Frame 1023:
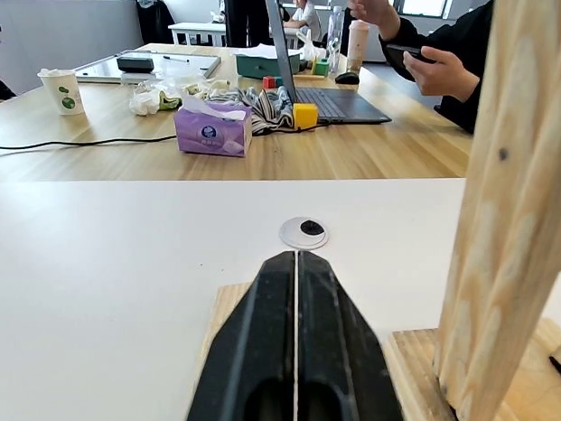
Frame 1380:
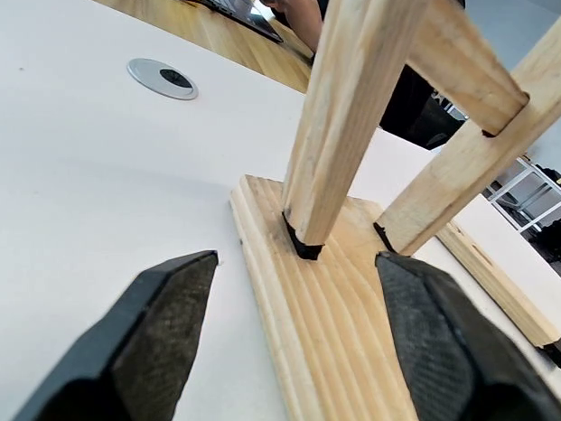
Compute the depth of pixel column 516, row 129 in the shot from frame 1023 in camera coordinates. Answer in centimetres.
Approx. 9.2 cm.
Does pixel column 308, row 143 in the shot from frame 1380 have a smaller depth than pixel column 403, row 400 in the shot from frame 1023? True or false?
True.
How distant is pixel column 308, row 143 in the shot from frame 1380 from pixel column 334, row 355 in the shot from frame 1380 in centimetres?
Approx. 9.5 cm.
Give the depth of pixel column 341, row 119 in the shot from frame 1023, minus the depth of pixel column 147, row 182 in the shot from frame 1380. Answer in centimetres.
47.2 cm.
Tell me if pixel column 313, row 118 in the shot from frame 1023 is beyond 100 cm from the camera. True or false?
False.
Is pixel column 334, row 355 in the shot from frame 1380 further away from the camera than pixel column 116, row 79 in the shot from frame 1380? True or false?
False.
